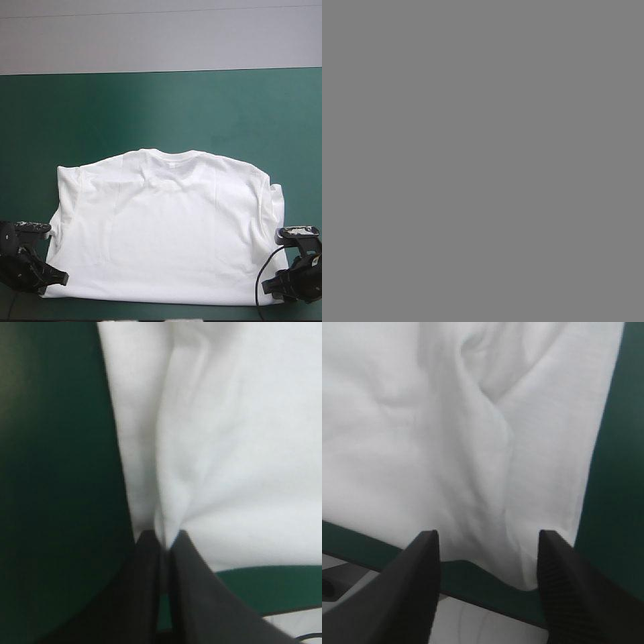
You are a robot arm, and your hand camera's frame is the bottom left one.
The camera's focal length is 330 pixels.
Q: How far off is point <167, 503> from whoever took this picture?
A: 11.6 cm.
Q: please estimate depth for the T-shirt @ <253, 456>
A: 11.7 cm.
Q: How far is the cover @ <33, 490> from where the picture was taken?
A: 11.6 cm.
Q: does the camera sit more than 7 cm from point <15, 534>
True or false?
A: True.
